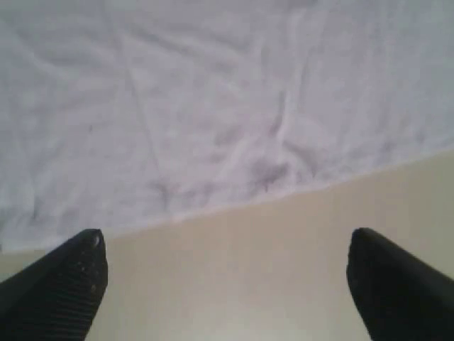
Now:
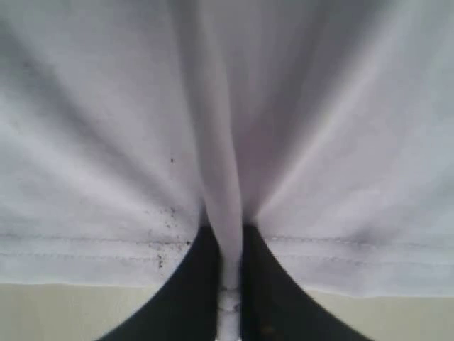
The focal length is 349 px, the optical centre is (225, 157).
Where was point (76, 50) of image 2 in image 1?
[256, 118]
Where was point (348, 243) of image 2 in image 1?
[346, 164]
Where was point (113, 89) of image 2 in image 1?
[266, 127]
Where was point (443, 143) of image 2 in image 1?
[362, 123]
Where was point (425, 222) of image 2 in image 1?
[366, 150]
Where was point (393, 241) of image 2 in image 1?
[359, 160]
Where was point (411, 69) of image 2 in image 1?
[347, 104]
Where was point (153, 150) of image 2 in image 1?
[280, 145]
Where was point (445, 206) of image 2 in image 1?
[370, 143]
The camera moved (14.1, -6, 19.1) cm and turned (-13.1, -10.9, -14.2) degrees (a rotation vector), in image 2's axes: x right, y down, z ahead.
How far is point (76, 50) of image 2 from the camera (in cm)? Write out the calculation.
In image 1: (256, 118)
Lens distortion: small
Corrected for the turn = (256, 118) rotated by (13.1, 10.9, 14.2) degrees = (348, 49)
Parallax in x = 348 − 76 = 272 px
Pixels from centre = 348 − 225 = 123 px
Depth = (focal length × move right − pixels from centre × move ahead) ÷ parallax = (349 × 14.1 − 123 × 19.1) ÷ 272 = (4920.9 − 2349.3) ÷ 272 = 2571.6 ÷ 272 = 9.5 cm
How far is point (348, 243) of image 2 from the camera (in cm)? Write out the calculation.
In image 1: (346, 164)
Lens distortion: small
Corrected for the turn = (346, 164) rotated by (13.1, 10.9, 14.2) degrees = (433, 123)
Parallax in y = 123 − 243 = -120 px
Pixels from centre = 123 − 157 = -34 px
Depth = (focal length × move down − pixels from centre × move ahead) ÷ parallax = (349 × (-6) − (-34) × 19.1) ÷ (-120) = (-2094 − (-649.4)) ÷ (-120) = -1444.6 ÷ (-120) = 12.0 cm
